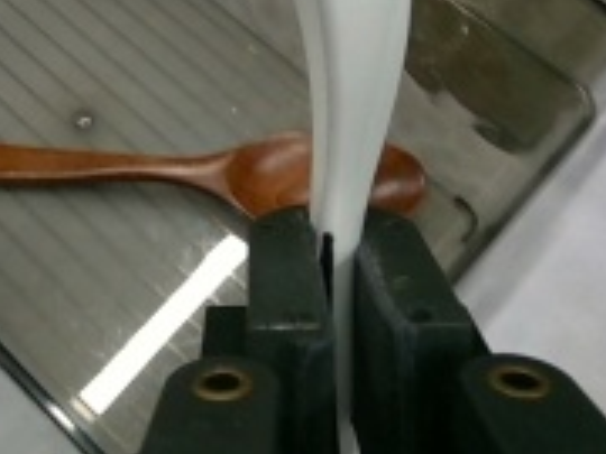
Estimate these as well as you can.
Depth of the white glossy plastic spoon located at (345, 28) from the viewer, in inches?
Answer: about 3.4 inches
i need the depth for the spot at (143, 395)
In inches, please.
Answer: about 8.6 inches
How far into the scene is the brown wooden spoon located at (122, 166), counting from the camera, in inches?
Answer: about 9.5 inches
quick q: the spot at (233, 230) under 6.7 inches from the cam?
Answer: no
